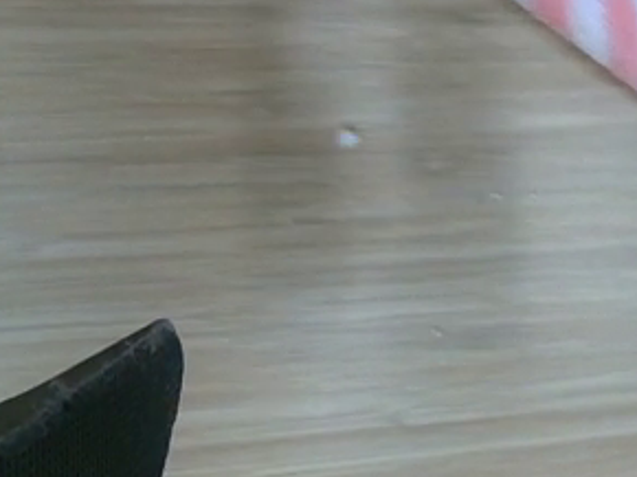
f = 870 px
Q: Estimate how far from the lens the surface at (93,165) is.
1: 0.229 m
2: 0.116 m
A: 1: 0.229 m
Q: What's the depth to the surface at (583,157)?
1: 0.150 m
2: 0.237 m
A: 2: 0.237 m
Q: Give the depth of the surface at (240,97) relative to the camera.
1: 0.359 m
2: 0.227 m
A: 2: 0.227 m
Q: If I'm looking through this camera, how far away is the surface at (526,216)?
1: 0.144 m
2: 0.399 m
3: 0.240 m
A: 3: 0.240 m
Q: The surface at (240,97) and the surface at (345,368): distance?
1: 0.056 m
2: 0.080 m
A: 2: 0.080 m
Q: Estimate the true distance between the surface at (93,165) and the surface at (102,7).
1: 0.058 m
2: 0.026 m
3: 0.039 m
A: 3: 0.039 m
